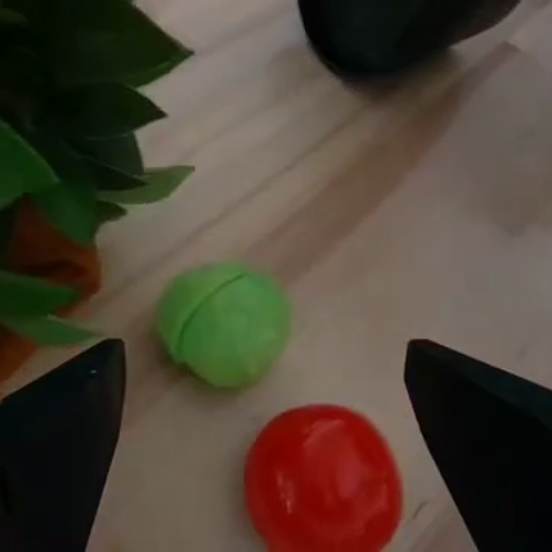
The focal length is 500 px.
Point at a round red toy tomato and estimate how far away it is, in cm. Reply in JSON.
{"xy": [322, 476], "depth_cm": 15.9}
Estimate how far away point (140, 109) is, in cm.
12.3
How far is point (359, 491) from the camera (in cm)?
16.1
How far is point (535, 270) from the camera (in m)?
0.259
